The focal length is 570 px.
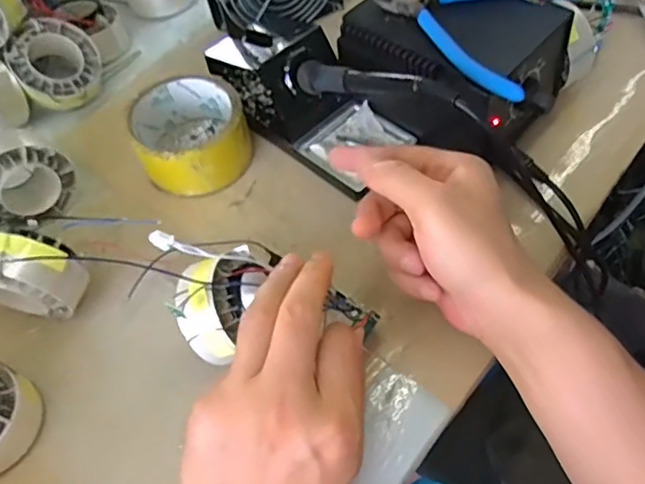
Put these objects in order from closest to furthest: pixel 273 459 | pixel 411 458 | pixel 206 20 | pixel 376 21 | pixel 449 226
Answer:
pixel 273 459, pixel 449 226, pixel 411 458, pixel 376 21, pixel 206 20

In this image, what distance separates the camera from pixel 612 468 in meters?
0.309

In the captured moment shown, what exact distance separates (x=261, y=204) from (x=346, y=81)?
11.5cm

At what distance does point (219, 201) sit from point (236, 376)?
0.209m

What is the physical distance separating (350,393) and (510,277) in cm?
10.6

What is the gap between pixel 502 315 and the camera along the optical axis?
1.011 ft

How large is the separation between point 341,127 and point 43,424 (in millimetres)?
293

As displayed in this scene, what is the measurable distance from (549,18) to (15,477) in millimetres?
461

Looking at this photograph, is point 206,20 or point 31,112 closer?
point 31,112

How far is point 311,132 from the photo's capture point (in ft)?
1.516

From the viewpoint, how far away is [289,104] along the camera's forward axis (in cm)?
43.3

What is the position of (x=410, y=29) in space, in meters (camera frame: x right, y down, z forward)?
(0.064, -0.152, 0.411)

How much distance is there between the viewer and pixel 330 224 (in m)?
0.428

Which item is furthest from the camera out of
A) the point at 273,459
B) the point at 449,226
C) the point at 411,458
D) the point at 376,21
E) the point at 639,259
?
the point at 639,259

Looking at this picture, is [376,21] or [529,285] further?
[376,21]

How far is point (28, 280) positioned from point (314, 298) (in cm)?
19.1

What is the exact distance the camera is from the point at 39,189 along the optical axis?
458 millimetres

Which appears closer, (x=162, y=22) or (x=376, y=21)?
(x=376, y=21)

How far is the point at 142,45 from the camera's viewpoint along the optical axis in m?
0.567

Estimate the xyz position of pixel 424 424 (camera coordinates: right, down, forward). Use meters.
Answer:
(0.064, 0.114, 0.344)

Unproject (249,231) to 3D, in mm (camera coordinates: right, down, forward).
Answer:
(-53, -7, 437)

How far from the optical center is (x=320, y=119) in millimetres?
453

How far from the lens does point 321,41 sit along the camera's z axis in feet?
1.466
